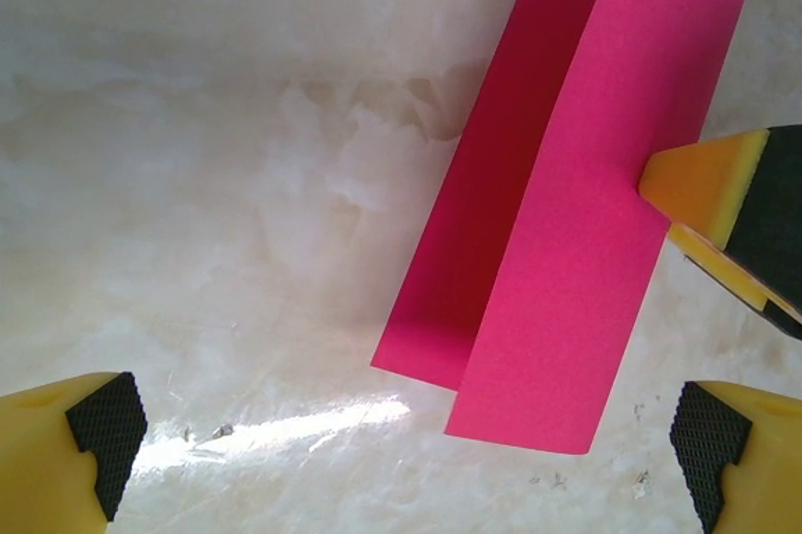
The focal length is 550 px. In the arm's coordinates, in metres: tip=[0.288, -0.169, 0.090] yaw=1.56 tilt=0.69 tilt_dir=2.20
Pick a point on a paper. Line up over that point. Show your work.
Paper: pixel (531, 346)
Where the gripper would land: (258, 307)
Gap right in the image ≈ 0.076 m
Gap up in the image ≈ -0.015 m
Image right, in the arm's axes = (cos(yaw), sin(yaw)) = (cos(1.56), sin(1.56)) = (0.011, 1.000)
Image up, in the arm's axes = (-sin(yaw), cos(yaw)) = (-1.000, 0.011)
Move = gap right × image right + gap up × image up = 0.076 × (0.011, 1.000) + (-0.015) × (-1.000, 0.011) = (0.016, 0.076) m
Target = tip + move = (0.288, -0.169) + (0.016, 0.076) = (0.304, -0.093) m
Length of the move = √(0.016² + 0.076²) = 0.078 m
Already lined up (within 0.02 m)? 0.078 ≥ 0.02, so no
